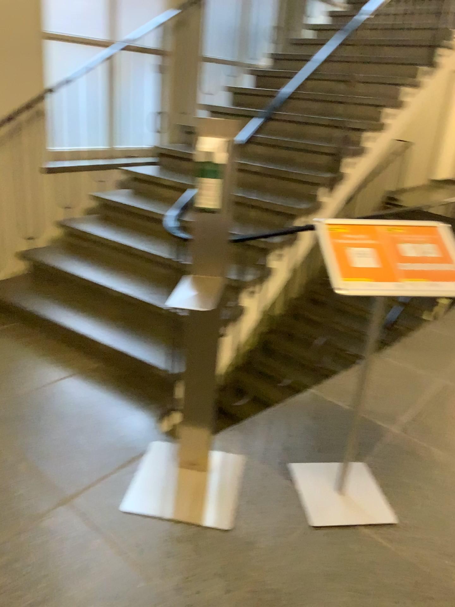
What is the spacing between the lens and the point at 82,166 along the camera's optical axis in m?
3.92

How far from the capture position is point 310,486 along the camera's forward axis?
1985 millimetres

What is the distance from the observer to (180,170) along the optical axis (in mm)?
4035

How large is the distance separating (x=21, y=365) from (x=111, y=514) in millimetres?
1186

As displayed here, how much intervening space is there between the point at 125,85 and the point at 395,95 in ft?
7.01

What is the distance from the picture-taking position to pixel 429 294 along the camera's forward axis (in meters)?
1.53

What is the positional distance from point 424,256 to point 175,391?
3.69 ft

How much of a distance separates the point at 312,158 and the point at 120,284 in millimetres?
1748

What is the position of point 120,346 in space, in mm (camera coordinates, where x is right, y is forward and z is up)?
(-550, 2613, -257)

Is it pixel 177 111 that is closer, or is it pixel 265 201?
pixel 265 201

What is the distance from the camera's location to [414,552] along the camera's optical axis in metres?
1.75

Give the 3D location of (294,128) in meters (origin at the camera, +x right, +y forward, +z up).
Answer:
(0.54, 4.03, 1.35)

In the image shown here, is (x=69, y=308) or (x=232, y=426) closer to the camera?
(x=232, y=426)

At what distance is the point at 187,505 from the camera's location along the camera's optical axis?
188 cm

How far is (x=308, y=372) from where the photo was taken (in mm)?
2715

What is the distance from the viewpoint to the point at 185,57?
458 centimetres

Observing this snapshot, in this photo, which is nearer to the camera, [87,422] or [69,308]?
[87,422]

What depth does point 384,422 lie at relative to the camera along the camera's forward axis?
2461mm

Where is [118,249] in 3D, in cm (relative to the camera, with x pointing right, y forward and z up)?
(-73, 339, 32)

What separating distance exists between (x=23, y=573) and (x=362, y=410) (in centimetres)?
167

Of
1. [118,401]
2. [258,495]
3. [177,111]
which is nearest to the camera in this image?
[258,495]

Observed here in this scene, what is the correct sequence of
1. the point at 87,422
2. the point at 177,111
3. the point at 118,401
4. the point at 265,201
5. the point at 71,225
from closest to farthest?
the point at 87,422
the point at 118,401
the point at 265,201
the point at 71,225
the point at 177,111

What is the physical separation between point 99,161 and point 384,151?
7.25 feet
